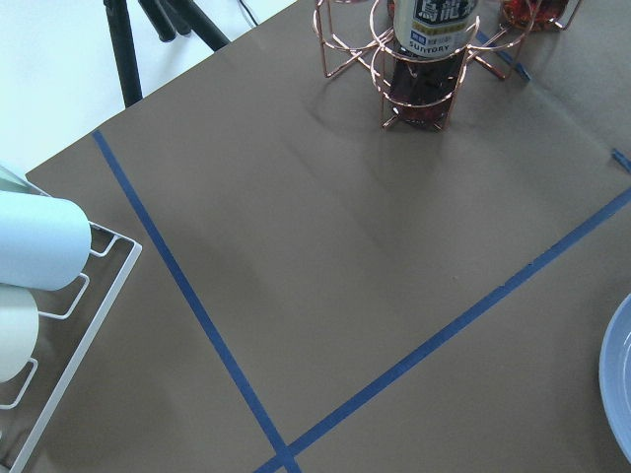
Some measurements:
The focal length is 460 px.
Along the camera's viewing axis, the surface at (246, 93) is 50 centimeters out.
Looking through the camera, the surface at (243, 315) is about 42 centimeters away.
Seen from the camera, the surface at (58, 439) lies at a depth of 40 centimeters.
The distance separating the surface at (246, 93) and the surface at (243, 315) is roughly 25 centimeters.
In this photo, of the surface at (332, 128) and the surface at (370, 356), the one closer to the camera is the surface at (370, 356).
